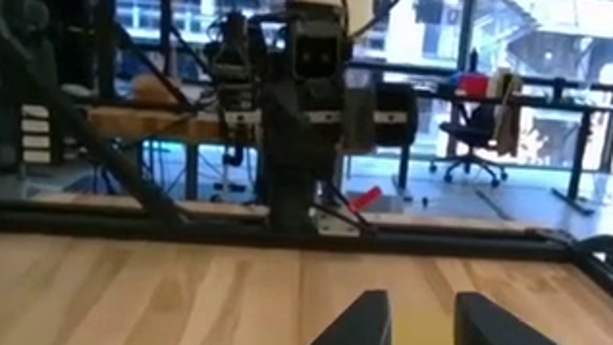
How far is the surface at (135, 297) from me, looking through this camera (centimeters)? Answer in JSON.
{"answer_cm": 60.8}
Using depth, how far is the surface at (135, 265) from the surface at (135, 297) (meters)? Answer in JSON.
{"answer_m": 0.084}
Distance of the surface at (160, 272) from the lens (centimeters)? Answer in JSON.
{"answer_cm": 67.3}
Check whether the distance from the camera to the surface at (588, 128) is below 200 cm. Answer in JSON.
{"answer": false}
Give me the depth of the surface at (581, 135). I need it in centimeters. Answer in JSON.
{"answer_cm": 445.8}
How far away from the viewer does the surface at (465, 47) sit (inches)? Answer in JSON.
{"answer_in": 181.9}
